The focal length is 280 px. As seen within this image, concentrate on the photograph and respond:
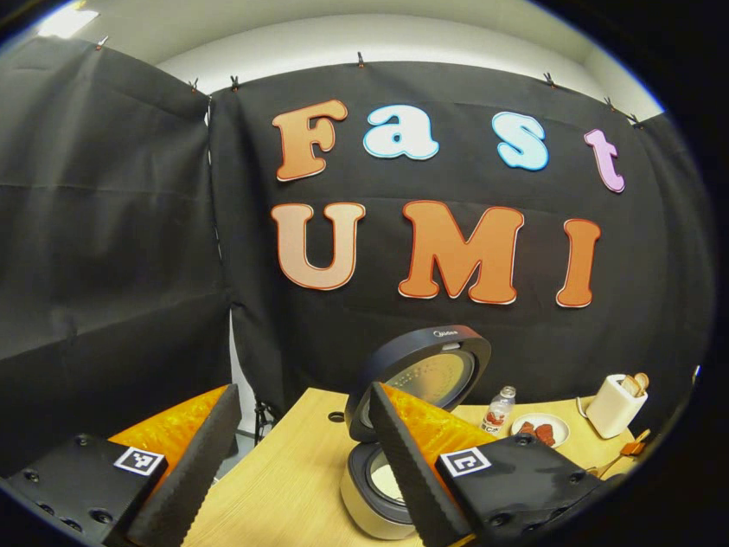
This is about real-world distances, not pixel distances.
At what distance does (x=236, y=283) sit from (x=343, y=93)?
89.5cm

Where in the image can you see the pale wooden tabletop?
(284, 490)

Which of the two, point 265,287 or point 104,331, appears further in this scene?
point 265,287

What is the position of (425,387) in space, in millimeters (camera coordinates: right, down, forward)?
(103, 198, 393)

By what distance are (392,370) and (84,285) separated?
2.276ft

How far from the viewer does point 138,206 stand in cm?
56.7

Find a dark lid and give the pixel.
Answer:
(363,403)

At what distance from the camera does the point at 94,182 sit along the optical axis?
1.335 feet

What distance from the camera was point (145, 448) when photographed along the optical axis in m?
0.056

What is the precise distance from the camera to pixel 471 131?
2.333 feet

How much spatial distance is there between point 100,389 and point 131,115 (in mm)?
918

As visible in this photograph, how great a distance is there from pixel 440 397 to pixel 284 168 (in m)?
0.860

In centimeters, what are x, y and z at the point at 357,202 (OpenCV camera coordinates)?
(-1.5, -24.1, 80.3)

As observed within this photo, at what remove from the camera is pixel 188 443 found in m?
0.069

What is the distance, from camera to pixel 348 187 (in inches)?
31.63

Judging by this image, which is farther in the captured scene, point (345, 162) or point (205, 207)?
point (205, 207)

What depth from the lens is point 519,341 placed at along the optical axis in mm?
752

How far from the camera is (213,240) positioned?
2.984 ft

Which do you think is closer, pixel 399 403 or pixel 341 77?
pixel 399 403
